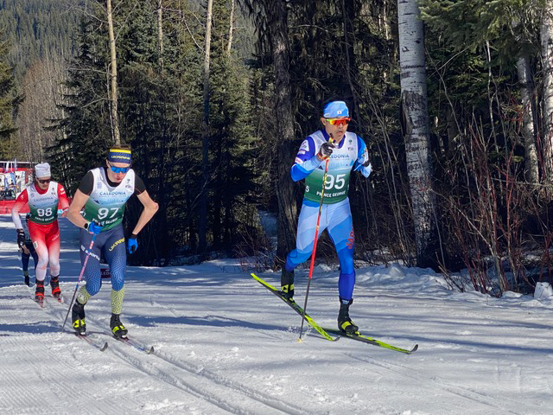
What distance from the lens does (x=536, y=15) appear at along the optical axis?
9906mm

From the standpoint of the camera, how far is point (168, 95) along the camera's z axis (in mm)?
26484

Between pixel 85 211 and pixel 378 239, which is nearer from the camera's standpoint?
pixel 85 211

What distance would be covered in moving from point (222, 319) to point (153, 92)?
20283 mm

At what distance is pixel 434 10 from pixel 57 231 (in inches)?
289

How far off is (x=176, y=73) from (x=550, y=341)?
2924 centimetres

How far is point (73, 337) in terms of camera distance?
7.05m

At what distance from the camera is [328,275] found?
11.8 meters

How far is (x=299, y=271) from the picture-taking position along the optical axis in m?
13.2

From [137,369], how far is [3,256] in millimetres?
21546

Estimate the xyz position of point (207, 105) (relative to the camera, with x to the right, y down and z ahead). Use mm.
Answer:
(-2909, -4336, 26969)

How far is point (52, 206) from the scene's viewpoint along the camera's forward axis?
10898mm

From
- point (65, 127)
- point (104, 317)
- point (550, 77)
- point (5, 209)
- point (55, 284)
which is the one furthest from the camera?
point (5, 209)

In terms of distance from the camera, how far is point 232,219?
29781 mm

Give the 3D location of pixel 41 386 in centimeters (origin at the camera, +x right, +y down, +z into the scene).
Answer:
(-189, 143, 512)

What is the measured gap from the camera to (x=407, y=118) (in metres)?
10.5

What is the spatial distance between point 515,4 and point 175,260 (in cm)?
1965

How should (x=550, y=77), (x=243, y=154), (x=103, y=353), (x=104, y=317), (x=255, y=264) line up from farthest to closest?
(x=243, y=154) > (x=255, y=264) > (x=550, y=77) > (x=104, y=317) > (x=103, y=353)

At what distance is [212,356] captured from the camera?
5.79 meters

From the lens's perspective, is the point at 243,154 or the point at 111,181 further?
the point at 243,154

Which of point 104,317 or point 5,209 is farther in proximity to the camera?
point 5,209

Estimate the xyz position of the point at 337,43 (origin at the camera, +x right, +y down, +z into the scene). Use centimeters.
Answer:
(173, -465, 1808)

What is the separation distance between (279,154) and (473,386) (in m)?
10.8
